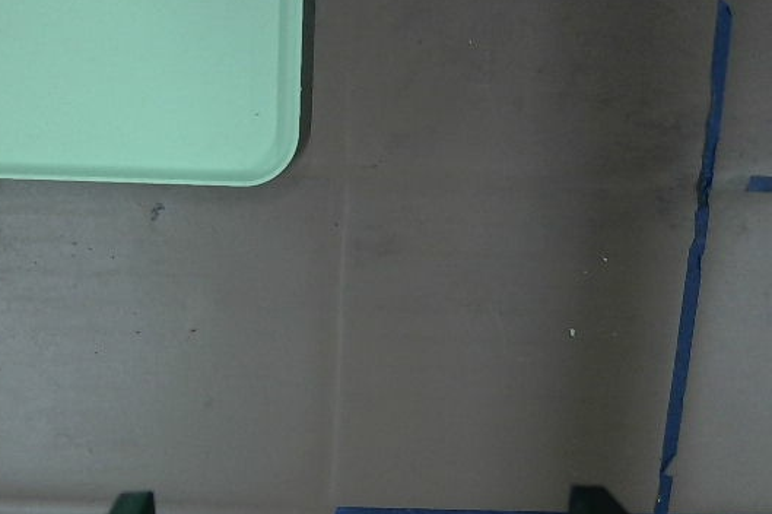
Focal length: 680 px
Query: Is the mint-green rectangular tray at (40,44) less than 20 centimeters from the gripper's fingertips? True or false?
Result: False.
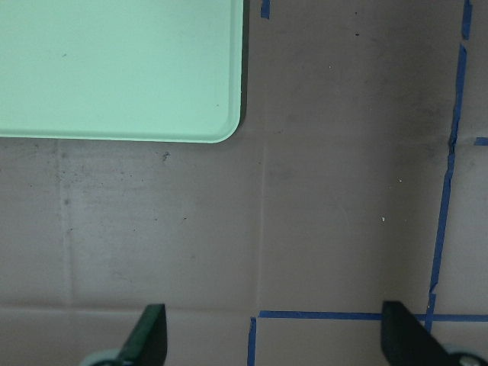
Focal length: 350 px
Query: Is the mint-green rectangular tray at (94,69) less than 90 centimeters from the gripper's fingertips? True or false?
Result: True.
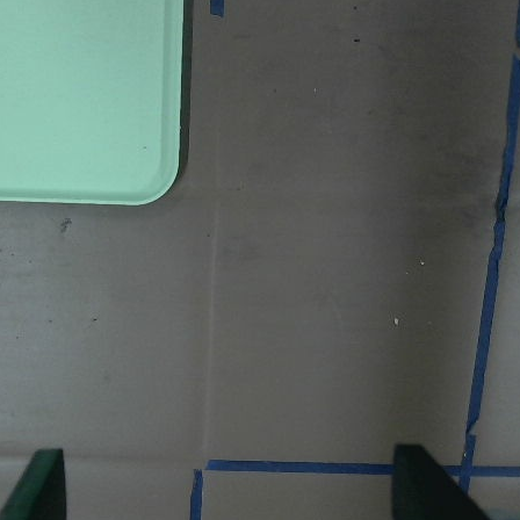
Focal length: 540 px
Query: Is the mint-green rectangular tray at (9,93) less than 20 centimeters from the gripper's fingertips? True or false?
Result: False.
